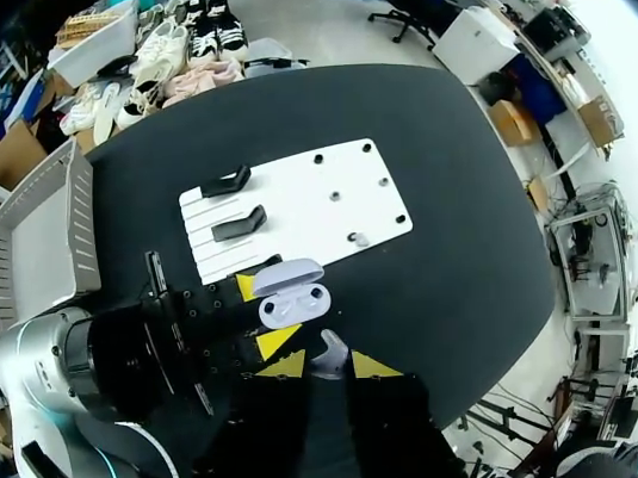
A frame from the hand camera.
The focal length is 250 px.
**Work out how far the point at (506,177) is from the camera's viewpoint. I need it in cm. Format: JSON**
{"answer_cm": 44}

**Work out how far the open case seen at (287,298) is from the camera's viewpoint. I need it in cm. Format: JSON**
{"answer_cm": 16}

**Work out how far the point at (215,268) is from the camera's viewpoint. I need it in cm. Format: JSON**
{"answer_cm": 29}

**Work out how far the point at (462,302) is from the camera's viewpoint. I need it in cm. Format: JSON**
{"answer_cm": 36}

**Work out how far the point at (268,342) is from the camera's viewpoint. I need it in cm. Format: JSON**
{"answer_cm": 16}

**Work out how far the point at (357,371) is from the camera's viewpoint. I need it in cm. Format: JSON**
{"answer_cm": 9}

